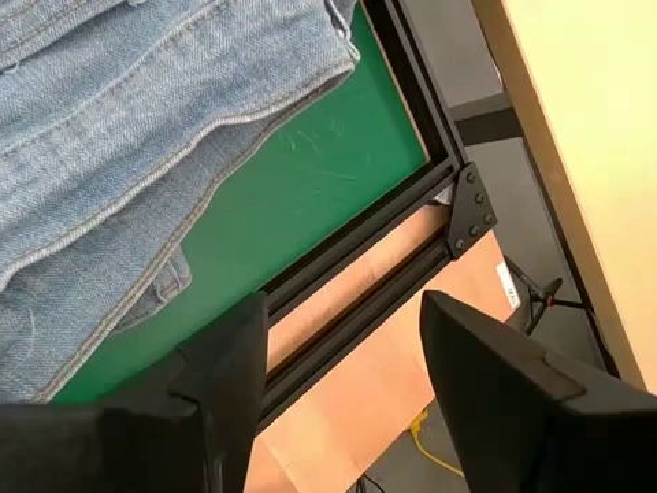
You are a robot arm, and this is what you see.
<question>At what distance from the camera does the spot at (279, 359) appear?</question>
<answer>32.6 centimeters</answer>
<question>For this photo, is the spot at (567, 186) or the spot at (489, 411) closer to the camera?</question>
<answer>the spot at (489, 411)</answer>
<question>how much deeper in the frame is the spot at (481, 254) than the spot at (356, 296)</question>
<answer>7.6 centimeters</answer>
